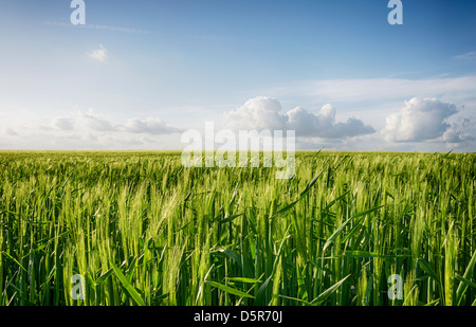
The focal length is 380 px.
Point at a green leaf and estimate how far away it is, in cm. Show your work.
Position in the image: (345, 223)
Edge pixels: (323, 248), (382, 205)
Apparent size = sqrt((382 - 323)^2 + (248 - 205)^2) = 73 px
Actual size ≈ 18.0 cm
Depth = focal length * actual size / apparent size = 380 * 18.0 / 73 = 93.7 cm
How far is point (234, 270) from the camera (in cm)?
112.7
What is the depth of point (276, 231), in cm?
109.4
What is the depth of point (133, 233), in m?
1.050
